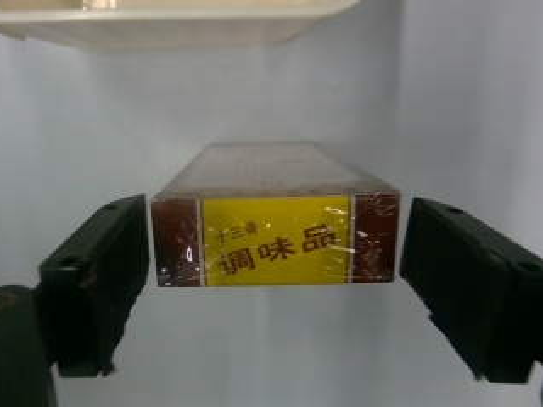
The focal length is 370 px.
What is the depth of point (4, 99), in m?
0.204
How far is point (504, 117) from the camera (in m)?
0.200
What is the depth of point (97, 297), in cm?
7.0
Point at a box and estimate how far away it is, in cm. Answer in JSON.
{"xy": [272, 216], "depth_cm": 9.1}
